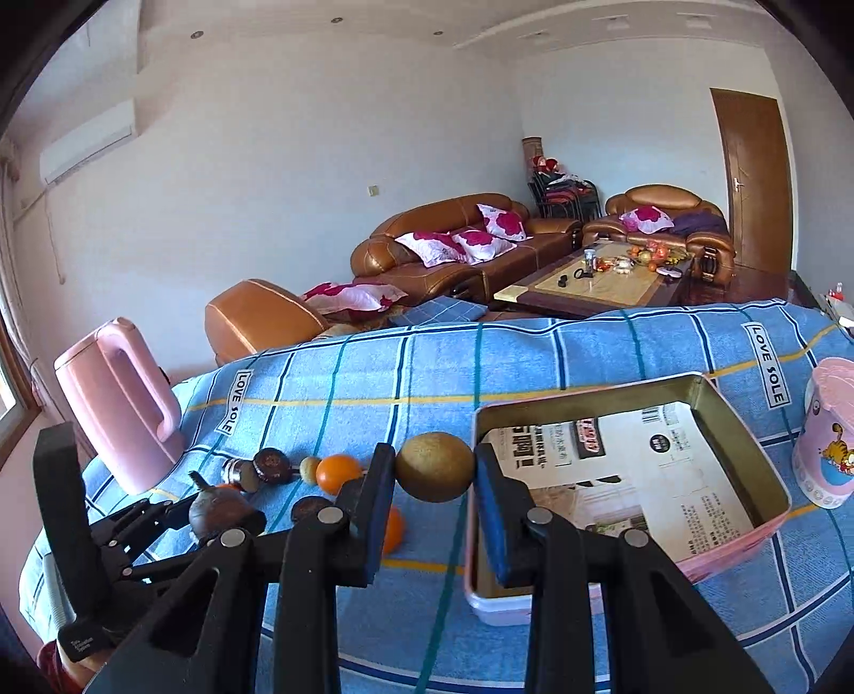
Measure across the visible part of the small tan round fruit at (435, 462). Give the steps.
True size ≈ 2.5 cm
Opposite edges: (435, 432), (435, 502)
Size in pixels = 502 - 432 = 70 px
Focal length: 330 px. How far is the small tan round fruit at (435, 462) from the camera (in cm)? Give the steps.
Distance from the camera = focal length * true size / size in pixels = 330 * 2.5 / 70 = 11.8 cm
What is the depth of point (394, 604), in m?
0.163
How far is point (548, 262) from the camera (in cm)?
255.4
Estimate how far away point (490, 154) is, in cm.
311.4
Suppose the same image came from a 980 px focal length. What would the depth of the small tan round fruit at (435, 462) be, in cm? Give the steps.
Distance from the camera = focal length * true size / size in pixels = 980 * 2.5 / 70 = 35.0 cm
